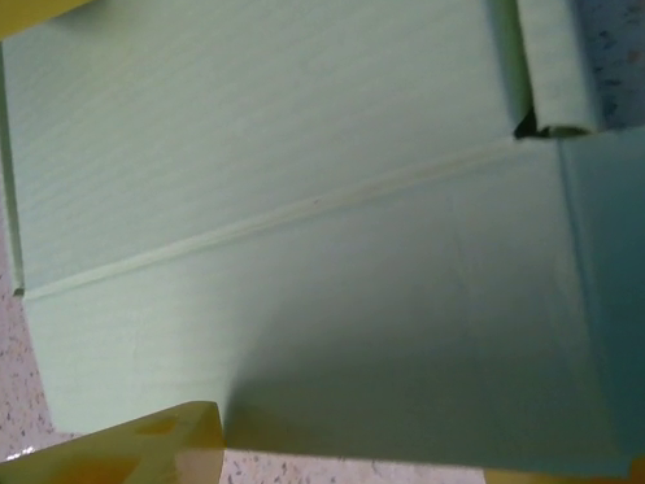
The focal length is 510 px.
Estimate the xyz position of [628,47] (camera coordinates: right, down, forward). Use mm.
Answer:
(54, -34, 86)

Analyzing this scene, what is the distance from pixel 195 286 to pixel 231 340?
0.013 m

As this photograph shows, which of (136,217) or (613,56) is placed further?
(136,217)

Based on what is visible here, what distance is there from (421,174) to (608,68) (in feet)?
0.162

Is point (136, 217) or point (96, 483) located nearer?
point (96, 483)

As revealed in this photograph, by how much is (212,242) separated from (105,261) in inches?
1.46

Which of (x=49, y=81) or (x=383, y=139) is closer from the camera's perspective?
(x=383, y=139)

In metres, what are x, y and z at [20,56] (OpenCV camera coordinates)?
(-0.084, -0.051, 0.142)

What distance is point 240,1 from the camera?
9.1 centimetres

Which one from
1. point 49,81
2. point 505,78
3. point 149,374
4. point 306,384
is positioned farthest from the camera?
point 49,81

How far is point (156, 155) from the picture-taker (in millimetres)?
105

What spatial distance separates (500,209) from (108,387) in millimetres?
101

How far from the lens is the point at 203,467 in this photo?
0.085 metres

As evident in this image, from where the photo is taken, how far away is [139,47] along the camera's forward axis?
0.354 feet

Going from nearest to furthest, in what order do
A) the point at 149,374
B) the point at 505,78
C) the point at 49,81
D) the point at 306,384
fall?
the point at 505,78, the point at 306,384, the point at 149,374, the point at 49,81

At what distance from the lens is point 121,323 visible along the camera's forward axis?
0.114 metres

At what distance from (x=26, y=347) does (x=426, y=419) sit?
0.229 meters

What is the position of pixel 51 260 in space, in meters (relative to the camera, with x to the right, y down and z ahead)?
(-0.070, 0.005, 0.133)

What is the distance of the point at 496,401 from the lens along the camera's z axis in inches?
2.38

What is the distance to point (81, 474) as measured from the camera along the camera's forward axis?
74 mm

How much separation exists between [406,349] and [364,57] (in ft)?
0.137

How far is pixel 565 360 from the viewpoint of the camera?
5.5 centimetres

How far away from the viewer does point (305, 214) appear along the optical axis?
0.261 ft
